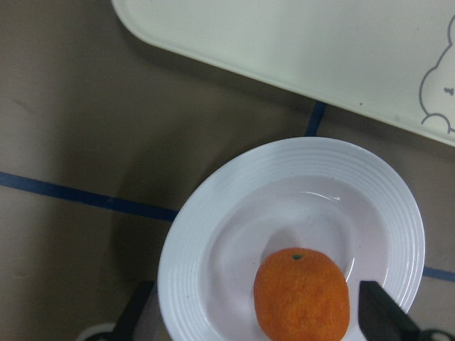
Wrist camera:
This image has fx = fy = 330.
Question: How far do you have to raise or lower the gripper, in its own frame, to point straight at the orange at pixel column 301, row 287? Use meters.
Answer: Down by 0.039 m.

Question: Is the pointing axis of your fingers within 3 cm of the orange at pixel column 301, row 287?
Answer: No.

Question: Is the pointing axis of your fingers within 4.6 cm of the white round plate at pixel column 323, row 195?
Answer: No.

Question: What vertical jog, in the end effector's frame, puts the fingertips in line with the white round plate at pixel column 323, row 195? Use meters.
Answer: Up by 0.023 m.

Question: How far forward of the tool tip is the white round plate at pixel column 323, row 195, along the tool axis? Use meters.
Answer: 0.133 m.

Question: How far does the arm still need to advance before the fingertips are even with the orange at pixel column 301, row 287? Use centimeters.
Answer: 8.4 cm.

